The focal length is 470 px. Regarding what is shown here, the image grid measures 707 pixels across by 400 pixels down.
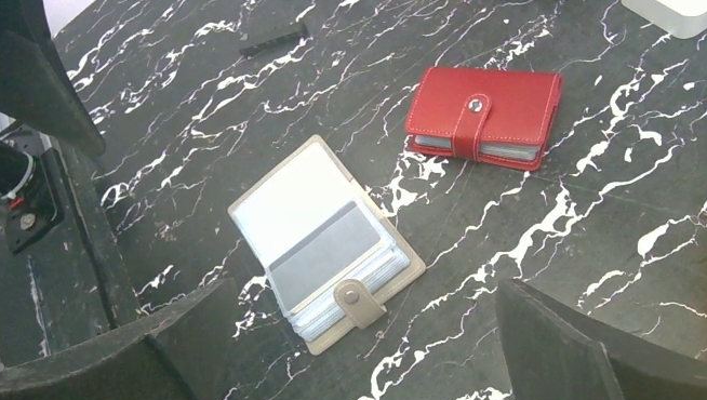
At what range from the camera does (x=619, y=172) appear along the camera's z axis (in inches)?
12.45

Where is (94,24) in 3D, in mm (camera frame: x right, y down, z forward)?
(-367, -249, 692)

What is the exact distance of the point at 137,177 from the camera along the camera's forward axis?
50.3 centimetres

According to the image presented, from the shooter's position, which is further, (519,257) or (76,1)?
(76,1)

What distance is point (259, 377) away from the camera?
0.347 m

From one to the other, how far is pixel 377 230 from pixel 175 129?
0.292m

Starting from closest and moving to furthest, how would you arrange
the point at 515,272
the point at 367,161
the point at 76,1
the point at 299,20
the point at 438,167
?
the point at 515,272 < the point at 438,167 < the point at 367,161 < the point at 299,20 < the point at 76,1

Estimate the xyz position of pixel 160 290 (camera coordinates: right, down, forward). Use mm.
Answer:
(-173, 81, 423)

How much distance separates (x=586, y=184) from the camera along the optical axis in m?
0.321

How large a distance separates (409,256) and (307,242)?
0.267 ft

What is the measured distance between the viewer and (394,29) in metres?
0.460

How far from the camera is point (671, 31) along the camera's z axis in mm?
347

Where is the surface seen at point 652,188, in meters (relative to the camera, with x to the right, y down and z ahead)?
(0.199, -0.008, 0.303)

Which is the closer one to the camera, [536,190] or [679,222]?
[679,222]

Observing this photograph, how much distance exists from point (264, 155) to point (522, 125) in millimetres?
237

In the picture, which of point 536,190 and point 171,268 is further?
point 171,268

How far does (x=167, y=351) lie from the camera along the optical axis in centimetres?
9.7

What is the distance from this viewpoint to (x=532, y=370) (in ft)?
0.368

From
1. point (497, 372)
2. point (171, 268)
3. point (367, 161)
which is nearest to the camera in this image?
point (497, 372)

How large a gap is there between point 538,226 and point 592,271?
4.6cm

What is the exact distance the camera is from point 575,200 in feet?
1.046

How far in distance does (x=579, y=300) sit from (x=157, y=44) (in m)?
0.563

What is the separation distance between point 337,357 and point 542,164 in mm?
204
